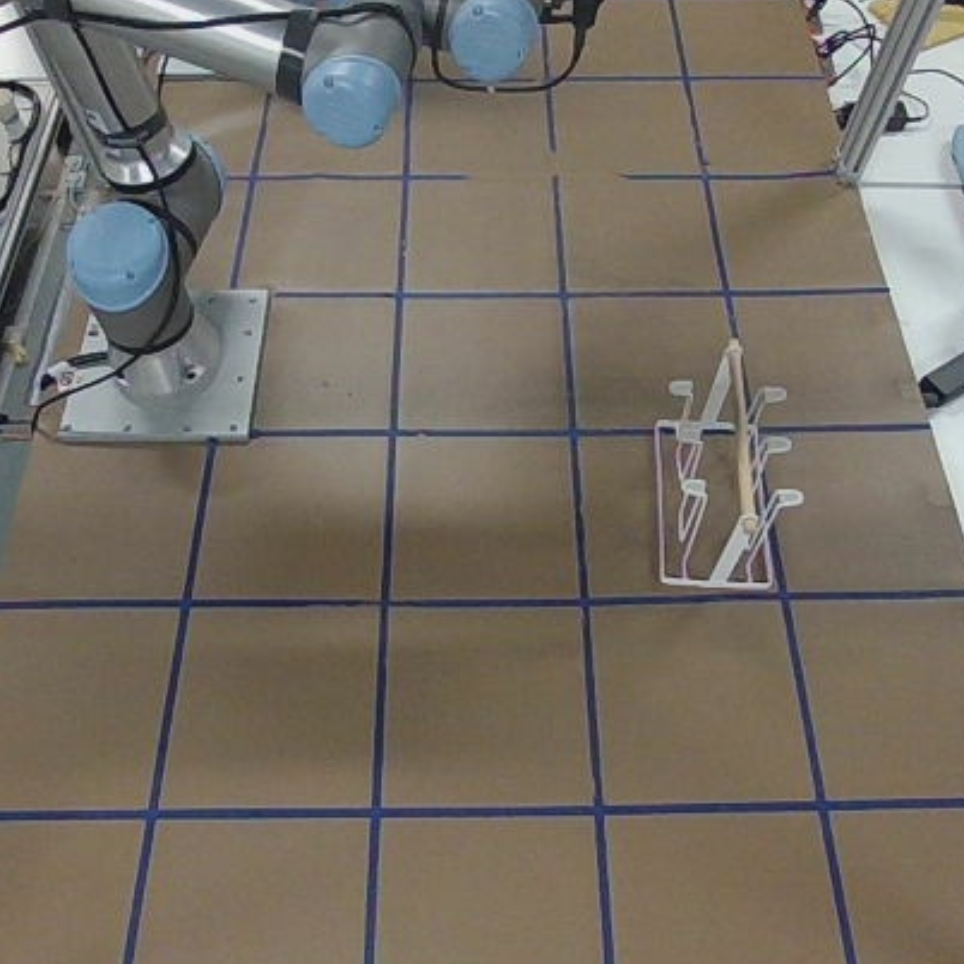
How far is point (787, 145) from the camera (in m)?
1.450
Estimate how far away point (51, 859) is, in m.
0.925
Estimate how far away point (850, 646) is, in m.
1.029
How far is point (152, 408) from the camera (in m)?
1.185
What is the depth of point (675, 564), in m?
1.079
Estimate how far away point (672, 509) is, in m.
1.113
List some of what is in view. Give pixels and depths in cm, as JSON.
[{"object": "black power adapter", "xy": [958, 375], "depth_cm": 128.8}, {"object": "white wire cup rack", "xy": [715, 509], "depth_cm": 111.7}]
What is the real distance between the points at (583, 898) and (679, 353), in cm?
71.4
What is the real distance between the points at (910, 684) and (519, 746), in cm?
45.1
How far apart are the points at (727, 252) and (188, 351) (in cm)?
79.6
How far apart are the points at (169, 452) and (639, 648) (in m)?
0.654
